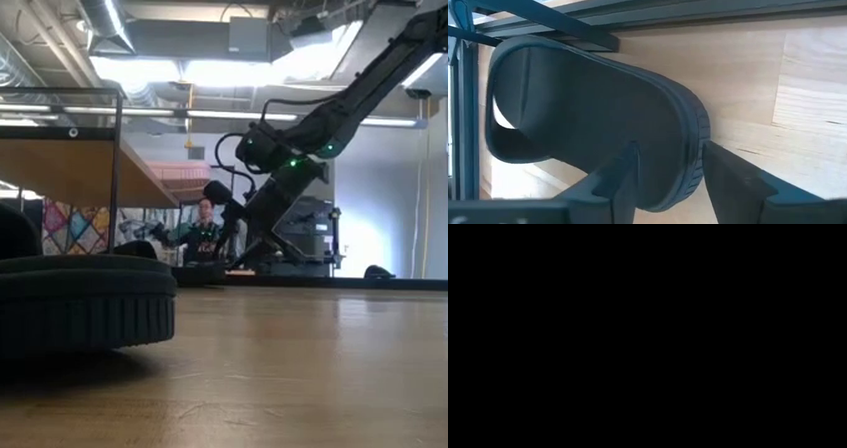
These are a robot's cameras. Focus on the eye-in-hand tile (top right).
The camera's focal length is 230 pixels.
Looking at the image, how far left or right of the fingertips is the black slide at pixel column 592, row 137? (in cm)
left: 5.5 centimeters
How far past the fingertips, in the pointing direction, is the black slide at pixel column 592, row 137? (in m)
0.051 meters
